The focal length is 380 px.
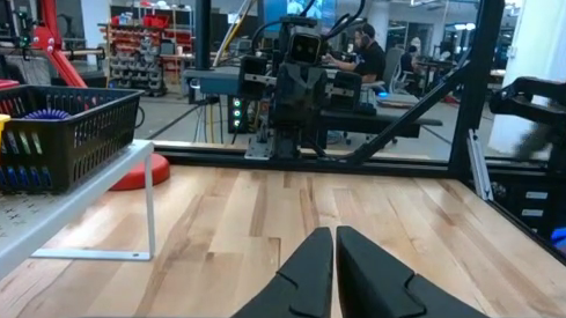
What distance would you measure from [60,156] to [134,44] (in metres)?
3.943

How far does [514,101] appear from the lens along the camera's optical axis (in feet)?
2.171

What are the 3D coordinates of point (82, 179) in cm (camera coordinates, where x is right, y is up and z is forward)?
(-14.5, -1.5, 27.7)

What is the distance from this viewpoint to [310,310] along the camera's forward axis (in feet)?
0.194

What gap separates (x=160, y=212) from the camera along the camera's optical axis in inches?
21.86

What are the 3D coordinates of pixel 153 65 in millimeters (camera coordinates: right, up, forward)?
(-1296, 937, 3864)

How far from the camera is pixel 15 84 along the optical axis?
0.349m

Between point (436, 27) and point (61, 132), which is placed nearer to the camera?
point (61, 132)

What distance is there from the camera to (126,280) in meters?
0.393

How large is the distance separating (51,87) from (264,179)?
402 millimetres

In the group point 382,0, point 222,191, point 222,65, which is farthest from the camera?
point 382,0

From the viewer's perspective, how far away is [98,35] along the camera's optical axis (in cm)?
377.3

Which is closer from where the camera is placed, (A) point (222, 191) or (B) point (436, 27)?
(A) point (222, 191)

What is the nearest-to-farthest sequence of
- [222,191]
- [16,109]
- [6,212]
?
[6,212] → [16,109] → [222,191]

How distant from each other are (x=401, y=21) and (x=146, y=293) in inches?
152.43

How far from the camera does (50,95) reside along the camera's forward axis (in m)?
0.363

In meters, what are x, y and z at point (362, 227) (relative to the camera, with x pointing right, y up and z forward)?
(0.116, -0.099, 0.533)

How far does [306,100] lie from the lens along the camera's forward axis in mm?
550

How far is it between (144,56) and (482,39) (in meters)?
3.683

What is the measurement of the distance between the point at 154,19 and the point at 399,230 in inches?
148.69

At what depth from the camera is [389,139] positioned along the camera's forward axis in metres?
0.740

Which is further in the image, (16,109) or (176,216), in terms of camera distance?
(176,216)

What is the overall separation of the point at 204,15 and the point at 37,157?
102.2 cm
